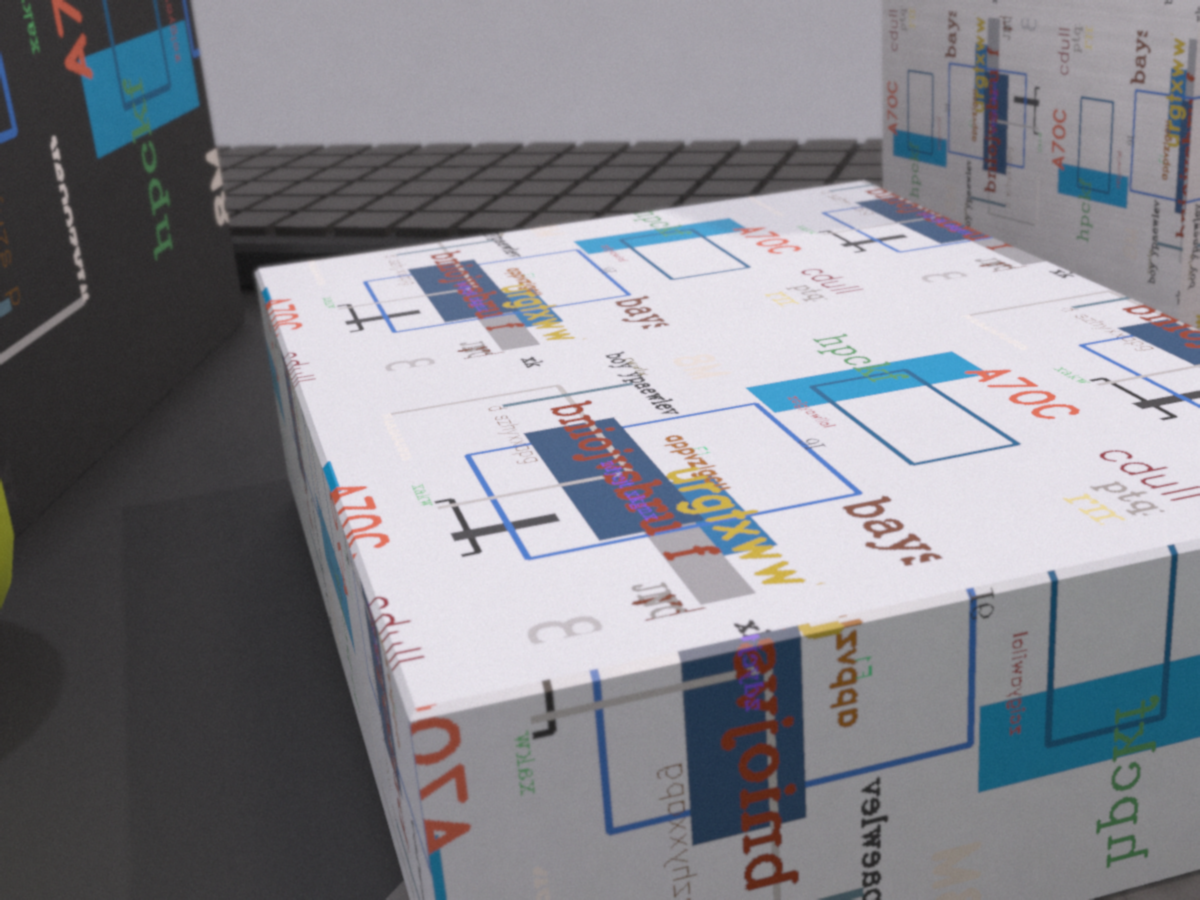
Ranking pixel (83, 726) and pixel (981, 27) by depth, the farther comes out as pixel (981, 27).
Relative to the camera, pixel (576, 388) sits at a depth of 219 millimeters.
From the viewpoint of this photo, pixel (990, 370) is 213 millimeters away.
In camera coordinates, pixel (983, 768) has a depth of 165 millimeters.
